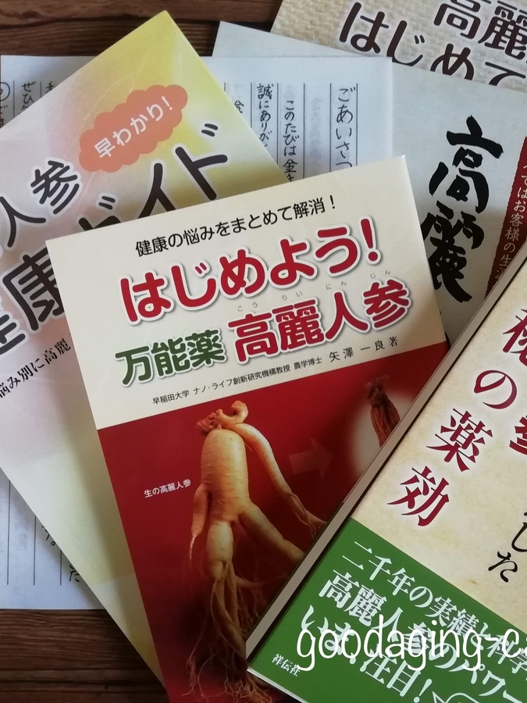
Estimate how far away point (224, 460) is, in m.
0.252
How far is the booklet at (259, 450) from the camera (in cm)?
25.7
